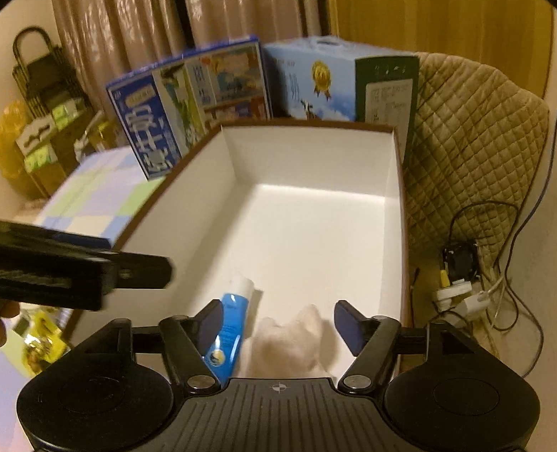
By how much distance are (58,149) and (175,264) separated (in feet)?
4.015

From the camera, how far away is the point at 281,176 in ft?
1.345

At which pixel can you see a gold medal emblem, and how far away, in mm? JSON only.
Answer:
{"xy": [321, 75], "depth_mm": 328}

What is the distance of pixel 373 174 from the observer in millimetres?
357

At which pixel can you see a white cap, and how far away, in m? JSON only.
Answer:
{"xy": [241, 286], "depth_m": 0.276}

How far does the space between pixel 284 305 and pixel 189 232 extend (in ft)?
0.501

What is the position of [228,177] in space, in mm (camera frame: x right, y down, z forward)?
(-80, -77, 415)

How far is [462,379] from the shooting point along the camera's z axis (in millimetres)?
48

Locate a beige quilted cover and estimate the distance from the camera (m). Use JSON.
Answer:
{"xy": [472, 148], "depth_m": 0.439}

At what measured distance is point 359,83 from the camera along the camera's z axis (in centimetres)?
28.1

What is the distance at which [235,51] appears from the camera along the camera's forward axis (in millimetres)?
369

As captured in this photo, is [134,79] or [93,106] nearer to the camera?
[134,79]

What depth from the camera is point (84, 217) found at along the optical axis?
46.5cm

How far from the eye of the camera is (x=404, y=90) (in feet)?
1.028

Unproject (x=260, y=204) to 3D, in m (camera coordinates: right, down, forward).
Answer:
(-0.028, -0.033, 0.403)

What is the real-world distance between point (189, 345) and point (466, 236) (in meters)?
0.721

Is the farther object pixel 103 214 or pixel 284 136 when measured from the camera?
pixel 103 214

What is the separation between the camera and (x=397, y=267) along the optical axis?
191 mm

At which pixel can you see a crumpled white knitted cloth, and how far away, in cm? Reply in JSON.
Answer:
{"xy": [290, 342], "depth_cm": 19.7}

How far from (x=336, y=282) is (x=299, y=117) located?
30.1cm

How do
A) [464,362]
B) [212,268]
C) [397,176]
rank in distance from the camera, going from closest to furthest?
[464,362]
[397,176]
[212,268]
